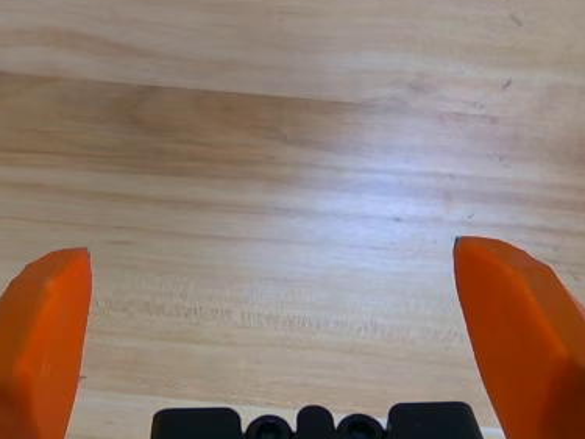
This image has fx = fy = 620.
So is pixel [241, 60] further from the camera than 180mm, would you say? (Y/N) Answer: Y
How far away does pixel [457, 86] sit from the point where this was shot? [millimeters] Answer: 244mm
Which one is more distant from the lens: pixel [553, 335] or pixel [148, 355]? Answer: pixel [148, 355]
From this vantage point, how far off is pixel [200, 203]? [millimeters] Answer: 252mm
